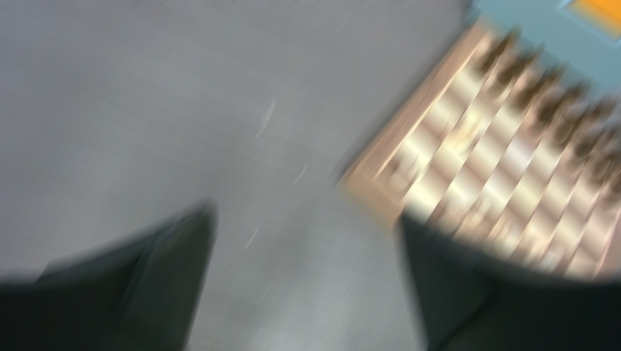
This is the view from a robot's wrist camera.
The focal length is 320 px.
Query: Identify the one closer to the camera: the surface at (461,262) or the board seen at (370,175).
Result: The closer one is the surface at (461,262).
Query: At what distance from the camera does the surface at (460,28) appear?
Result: It's about 40.7 cm away.
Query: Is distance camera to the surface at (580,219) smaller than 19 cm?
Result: No.
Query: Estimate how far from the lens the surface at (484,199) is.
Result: I'd estimate 31.4 cm.
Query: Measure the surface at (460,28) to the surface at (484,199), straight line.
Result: Around 23.5 cm.
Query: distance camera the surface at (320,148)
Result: It's roughly 30.6 cm from the lens.
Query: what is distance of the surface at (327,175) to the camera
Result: Its depth is about 30.1 cm.
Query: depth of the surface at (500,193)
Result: Its depth is about 32.1 cm.
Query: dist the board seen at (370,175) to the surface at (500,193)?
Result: 14.7 cm
